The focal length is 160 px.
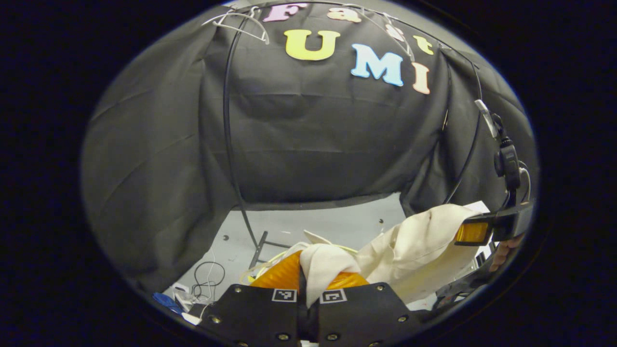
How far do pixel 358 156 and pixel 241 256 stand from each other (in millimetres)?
1094

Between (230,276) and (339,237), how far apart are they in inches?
31.76

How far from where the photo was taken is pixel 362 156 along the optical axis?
988 mm

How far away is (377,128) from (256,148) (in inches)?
30.74

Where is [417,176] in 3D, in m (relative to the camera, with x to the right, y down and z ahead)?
(0.924, -0.007, 1.063)

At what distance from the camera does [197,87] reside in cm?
60.7

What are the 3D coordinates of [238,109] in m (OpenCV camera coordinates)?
(-0.395, -0.437, 0.742)

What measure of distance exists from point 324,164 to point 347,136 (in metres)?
0.260

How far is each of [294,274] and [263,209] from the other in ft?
3.723

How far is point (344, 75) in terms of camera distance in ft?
2.215

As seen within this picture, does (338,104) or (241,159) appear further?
(241,159)

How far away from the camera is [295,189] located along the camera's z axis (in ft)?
3.705

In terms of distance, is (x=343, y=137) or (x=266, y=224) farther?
(x=266, y=224)

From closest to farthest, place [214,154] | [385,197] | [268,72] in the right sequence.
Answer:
[268,72] < [214,154] < [385,197]

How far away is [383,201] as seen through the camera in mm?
1200

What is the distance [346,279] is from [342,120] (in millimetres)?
897

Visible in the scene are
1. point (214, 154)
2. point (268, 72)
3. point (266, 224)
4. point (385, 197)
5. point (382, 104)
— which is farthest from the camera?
point (385, 197)

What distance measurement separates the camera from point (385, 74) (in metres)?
0.652

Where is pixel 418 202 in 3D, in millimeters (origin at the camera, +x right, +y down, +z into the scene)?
(999, 259, 1116)

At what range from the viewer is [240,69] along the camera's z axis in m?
0.597

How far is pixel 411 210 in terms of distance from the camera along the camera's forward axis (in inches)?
44.75

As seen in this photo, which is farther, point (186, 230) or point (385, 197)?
point (385, 197)

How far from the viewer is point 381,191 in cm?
120.9
